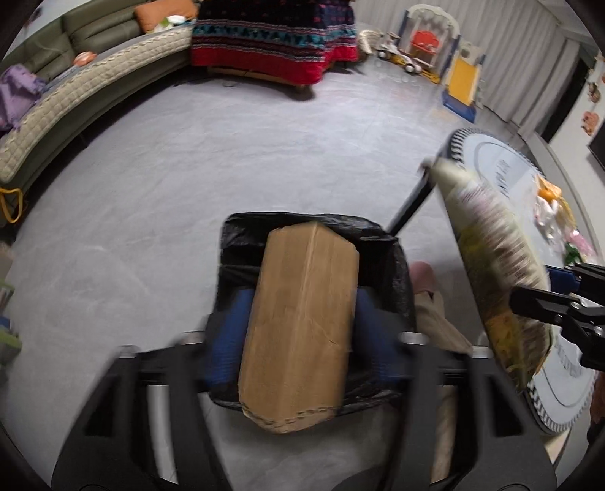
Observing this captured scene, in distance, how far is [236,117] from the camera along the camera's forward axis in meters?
0.965

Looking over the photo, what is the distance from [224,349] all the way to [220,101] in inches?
51.84

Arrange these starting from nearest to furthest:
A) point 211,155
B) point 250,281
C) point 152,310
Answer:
1. point 250,281
2. point 152,310
3. point 211,155

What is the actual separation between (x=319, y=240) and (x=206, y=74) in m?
1.785

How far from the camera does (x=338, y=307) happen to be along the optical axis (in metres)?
0.100

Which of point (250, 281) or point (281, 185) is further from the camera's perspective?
point (281, 185)

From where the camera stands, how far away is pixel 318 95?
3.890 ft

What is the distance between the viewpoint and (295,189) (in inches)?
30.86

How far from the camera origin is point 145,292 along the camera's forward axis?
0.539m

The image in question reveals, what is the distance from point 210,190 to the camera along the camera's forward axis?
2.417 feet

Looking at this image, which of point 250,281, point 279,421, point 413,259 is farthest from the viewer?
point 413,259

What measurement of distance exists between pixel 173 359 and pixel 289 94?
1.403 metres

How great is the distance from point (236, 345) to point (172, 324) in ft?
1.833

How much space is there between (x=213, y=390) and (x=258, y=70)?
1488 mm

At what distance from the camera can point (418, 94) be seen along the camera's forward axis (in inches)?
63.45

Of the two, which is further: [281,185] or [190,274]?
[281,185]

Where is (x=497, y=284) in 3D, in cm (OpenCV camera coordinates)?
(21.8, 4.6, 19.3)

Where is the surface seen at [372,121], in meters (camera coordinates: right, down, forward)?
(0.388, -0.682, 1.124)

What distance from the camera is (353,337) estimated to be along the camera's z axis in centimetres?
9.9

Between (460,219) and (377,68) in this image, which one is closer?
(460,219)

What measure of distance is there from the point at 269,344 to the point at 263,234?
0.378 meters

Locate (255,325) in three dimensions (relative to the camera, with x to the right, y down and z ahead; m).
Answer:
(-0.019, 0.033, 0.092)

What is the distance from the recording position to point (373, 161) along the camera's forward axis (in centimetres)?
92.7
